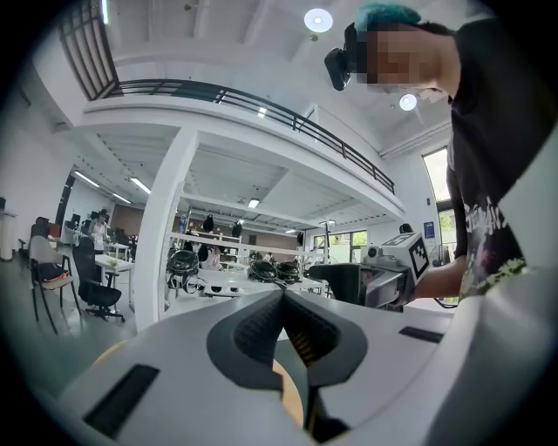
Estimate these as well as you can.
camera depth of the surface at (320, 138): 2.36 meters
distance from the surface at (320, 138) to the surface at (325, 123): 1.13 meters
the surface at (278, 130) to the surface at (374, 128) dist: 4.11 meters
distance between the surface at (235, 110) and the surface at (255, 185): 1.77 meters
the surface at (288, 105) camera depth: 3.08 meters
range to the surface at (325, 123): 2.89 meters
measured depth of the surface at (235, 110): 1.33 meters
